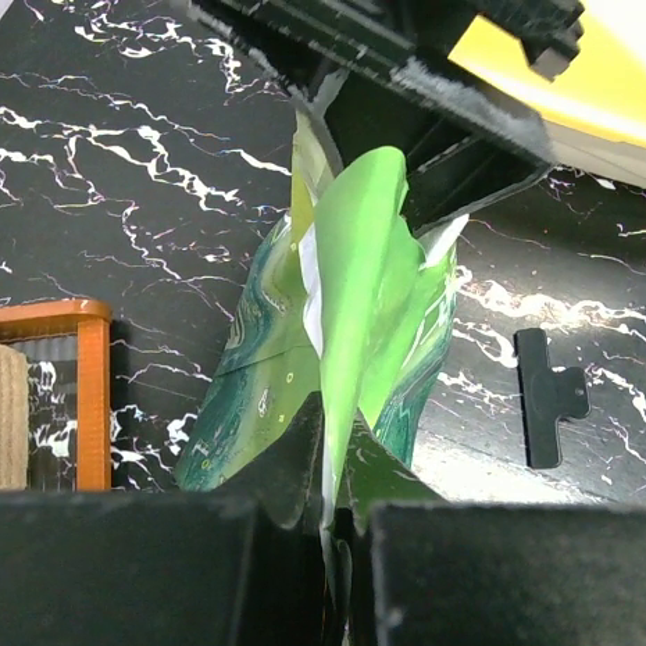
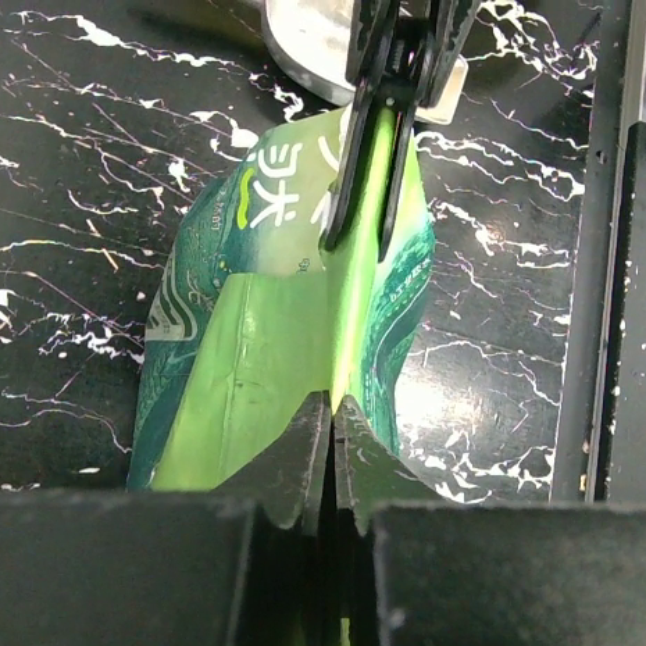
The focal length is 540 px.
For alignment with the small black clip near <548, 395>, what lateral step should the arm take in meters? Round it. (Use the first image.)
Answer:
Right: 0.15 m.
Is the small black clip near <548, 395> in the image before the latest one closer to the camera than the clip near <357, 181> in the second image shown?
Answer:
No.
